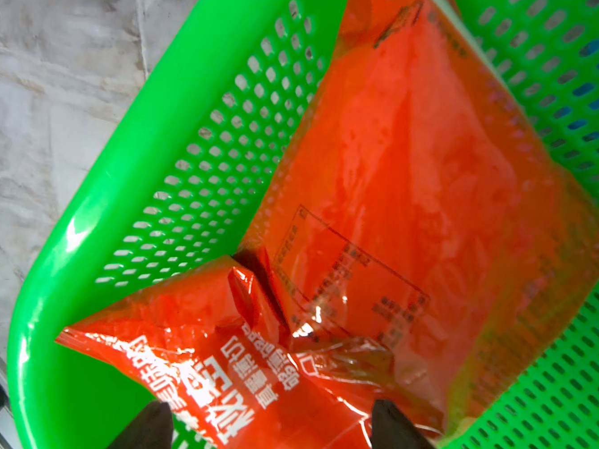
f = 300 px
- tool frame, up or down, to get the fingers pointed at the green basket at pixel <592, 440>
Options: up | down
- down
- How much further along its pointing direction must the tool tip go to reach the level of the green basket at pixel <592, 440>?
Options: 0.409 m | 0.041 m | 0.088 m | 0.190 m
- 0.041 m
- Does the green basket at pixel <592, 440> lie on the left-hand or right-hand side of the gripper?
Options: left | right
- right
